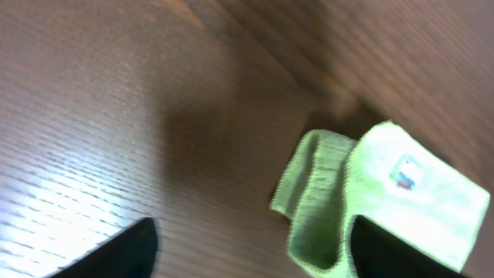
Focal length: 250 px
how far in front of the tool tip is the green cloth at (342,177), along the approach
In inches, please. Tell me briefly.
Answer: Around 2.9 inches to go.
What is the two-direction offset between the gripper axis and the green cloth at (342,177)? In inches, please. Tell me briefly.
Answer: You'd move 2.6 inches right and 1.1 inches down.
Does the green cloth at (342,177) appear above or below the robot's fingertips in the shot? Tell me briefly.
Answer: In the shot, the green cloth at (342,177) is above the robot's fingertips.
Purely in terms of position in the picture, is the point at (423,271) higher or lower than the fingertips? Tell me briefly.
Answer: In the picture, the point at (423,271) appears lower than the fingertips.
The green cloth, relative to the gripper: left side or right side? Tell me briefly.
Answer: Should be right.
